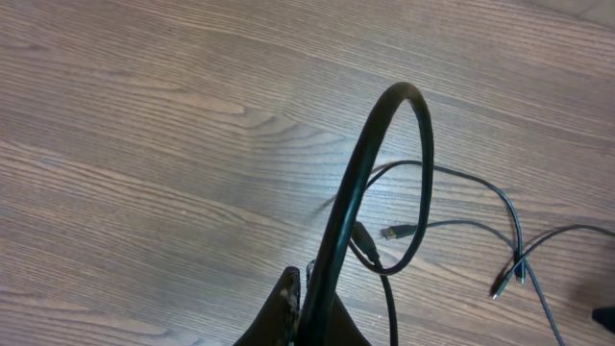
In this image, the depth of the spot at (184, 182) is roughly 37.9 cm.
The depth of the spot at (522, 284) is 40.1 cm.
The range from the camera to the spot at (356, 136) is 39.7 cm.
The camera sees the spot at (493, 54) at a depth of 41.7 cm.
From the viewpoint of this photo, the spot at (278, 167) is 38.8 cm away.
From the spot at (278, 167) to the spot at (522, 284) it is 35.0 cm.
